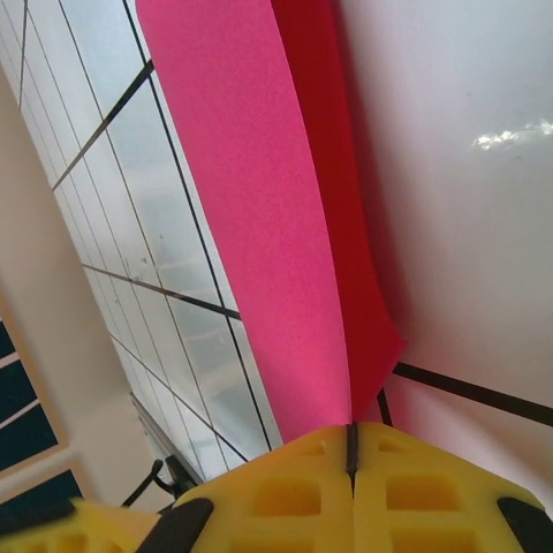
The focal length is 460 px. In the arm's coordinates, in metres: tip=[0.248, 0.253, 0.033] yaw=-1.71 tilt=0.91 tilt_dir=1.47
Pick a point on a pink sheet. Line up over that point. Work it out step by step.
Pink sheet: at (272, 166)
Going straight down, the gripper lands at: (428, 400)
Gap right in the image ≈ -0.047 m
Gap up in the image ≈ 0.047 m
Image right, in the arm's axes = (cos(yaw), sin(yaw)) = (cos(-1.71), sin(-1.71)) = (-0.139, -0.990)
Image up, in the arm's axes = (-sin(yaw), cos(yaw)) = (0.990, -0.139)
Move = gap right * image right + gap up * image up = -0.047 * (-0.139, -0.990) + 0.047 * (0.990, -0.139) = (0.053, 0.040) m
Goal = tip + move = (0.248, 0.253) + (0.053, 0.040) = (0.301, 0.293) m
Length of the move = sqrt(0.053^2 + 0.040^2) = 0.066 m
Already lined up (within 0.02 m)? 0.066 >= 0.02, so no
